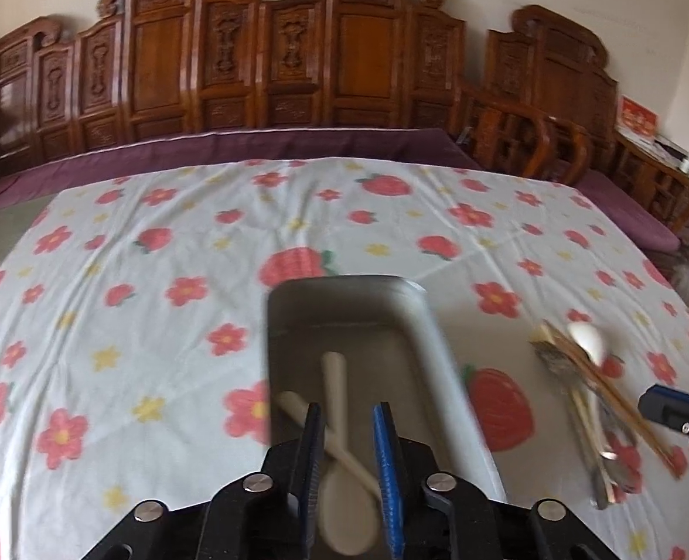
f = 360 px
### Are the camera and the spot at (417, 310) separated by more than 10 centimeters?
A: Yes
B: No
A

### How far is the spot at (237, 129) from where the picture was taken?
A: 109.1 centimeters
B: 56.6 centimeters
A

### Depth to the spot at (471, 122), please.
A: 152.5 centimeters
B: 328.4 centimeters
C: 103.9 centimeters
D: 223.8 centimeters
C

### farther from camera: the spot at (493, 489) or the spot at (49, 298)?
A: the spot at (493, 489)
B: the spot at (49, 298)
B

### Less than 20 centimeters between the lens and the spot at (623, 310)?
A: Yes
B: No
B

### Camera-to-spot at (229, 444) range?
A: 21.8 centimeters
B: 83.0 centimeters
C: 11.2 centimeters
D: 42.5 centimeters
A

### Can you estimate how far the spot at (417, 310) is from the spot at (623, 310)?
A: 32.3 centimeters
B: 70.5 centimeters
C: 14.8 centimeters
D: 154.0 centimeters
A

